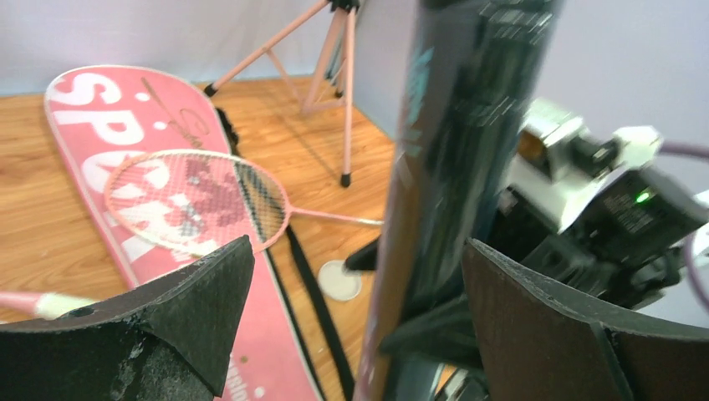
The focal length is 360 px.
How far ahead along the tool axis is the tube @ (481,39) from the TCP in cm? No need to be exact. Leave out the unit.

6

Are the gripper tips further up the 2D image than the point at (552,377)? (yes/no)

Yes.

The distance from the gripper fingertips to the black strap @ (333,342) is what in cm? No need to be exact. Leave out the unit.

35

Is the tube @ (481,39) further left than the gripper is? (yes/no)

No.

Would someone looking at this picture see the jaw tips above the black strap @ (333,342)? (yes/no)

Yes.

